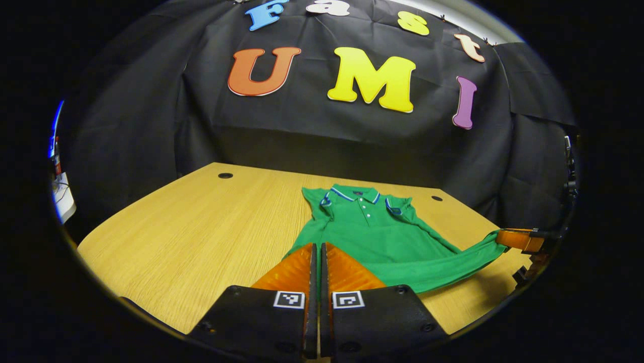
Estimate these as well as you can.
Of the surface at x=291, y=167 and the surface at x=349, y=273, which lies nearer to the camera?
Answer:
The surface at x=349, y=273
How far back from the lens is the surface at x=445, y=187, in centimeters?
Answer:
~62.6cm
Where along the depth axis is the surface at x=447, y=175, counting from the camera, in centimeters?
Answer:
~60.6cm
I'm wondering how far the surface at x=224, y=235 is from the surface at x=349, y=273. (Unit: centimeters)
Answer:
~24.2cm
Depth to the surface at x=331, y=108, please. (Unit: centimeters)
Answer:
~52.4cm
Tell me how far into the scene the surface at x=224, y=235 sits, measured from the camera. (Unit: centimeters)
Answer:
~23.4cm
